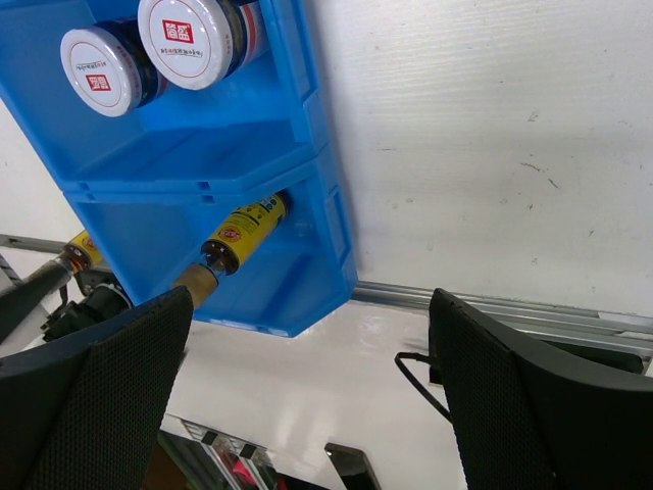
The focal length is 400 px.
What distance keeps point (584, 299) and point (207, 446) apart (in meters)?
0.875

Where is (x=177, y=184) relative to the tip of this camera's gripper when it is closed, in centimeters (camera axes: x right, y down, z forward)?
(-10.7, -6.7, 15.3)

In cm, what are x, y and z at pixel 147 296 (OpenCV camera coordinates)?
(-20.2, 5.1, 44.7)

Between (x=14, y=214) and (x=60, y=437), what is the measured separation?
75.1cm

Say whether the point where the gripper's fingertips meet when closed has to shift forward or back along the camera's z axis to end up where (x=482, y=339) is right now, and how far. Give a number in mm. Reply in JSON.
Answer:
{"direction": "back", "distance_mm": 50}

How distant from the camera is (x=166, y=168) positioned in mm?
324

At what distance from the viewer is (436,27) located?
0.273 meters

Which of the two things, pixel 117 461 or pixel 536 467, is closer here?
pixel 536 467

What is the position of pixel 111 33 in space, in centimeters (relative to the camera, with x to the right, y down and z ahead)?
(-14.7, -14.9, 27.1)

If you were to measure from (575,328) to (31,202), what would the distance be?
754 millimetres

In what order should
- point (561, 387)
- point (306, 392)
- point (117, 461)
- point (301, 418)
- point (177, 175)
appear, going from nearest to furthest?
1. point (561, 387)
2. point (117, 461)
3. point (177, 175)
4. point (306, 392)
5. point (301, 418)

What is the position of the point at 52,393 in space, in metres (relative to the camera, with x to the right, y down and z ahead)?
(-0.052, 0.027, 0.074)

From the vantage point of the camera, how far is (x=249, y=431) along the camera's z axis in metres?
0.851

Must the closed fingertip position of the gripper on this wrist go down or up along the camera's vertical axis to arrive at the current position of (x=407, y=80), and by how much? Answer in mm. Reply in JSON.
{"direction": "up", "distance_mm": 146}

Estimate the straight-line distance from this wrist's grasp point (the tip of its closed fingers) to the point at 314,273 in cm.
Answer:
27.3

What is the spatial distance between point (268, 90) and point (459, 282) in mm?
257

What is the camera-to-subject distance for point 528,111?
0.931 ft

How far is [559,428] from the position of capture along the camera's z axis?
67mm

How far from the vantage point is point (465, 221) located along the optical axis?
356 millimetres

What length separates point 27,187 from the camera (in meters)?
0.593

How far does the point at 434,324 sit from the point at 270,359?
0.521 metres

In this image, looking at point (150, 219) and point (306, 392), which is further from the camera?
point (306, 392)

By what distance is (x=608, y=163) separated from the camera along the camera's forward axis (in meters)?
0.285

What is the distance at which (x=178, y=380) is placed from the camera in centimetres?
82.1

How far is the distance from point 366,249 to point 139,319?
0.324 m

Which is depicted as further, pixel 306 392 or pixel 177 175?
pixel 306 392

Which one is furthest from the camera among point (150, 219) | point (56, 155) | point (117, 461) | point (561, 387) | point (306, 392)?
point (306, 392)
